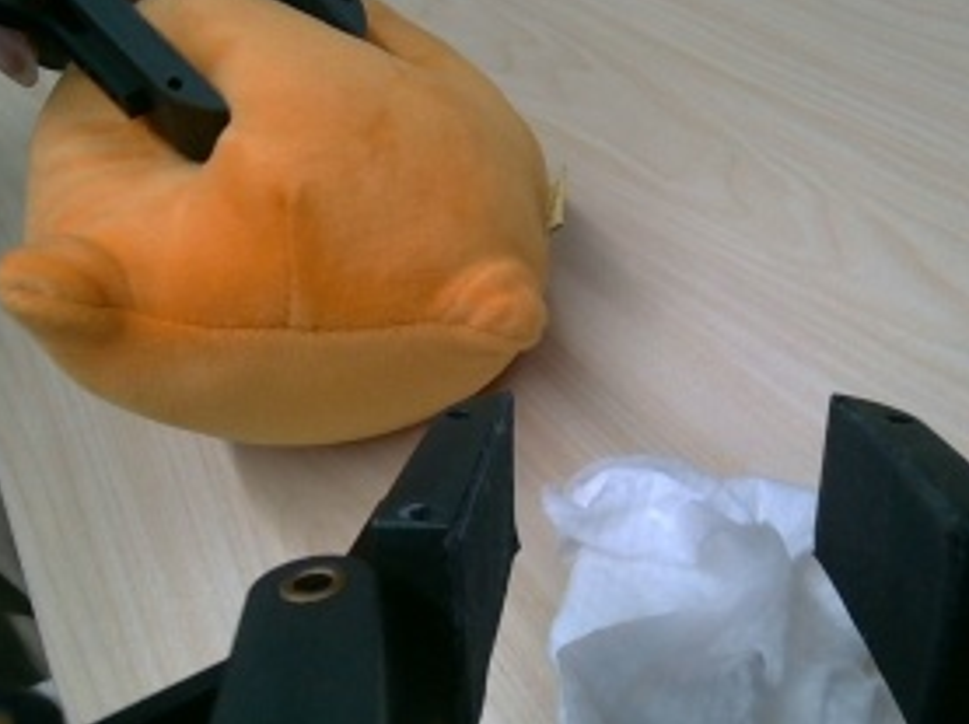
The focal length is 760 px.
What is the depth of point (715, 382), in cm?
20.7
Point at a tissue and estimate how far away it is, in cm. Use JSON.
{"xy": [694, 568], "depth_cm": 14.5}
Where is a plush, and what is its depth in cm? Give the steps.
Position in the image: (292, 239)
Opposite edges: (29, 144), (549, 287)
Size in the image = √((549 - 29)² + (287 - 144)²) = 539 px
Actual size ≈ 12.2 cm
Distance from the camera = focal length × actual size / size in the image = 760 × 12.2 / 539 = 17.2 cm
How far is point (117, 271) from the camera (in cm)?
15.3
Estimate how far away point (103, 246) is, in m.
0.154
